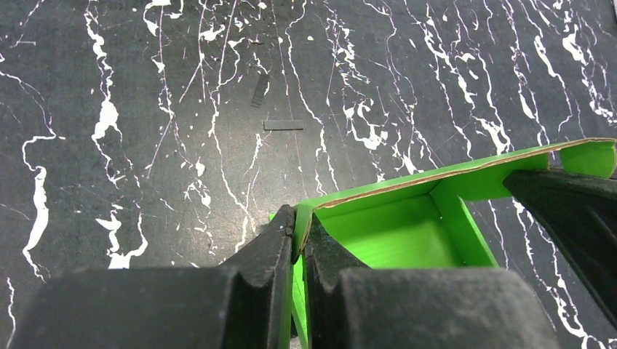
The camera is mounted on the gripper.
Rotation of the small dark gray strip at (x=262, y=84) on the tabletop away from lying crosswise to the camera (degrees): 77
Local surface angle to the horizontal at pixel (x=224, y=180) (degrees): 0
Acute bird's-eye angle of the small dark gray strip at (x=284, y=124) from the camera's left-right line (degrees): 11
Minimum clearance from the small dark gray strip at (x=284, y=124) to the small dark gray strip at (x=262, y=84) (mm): 14
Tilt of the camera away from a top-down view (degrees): 24
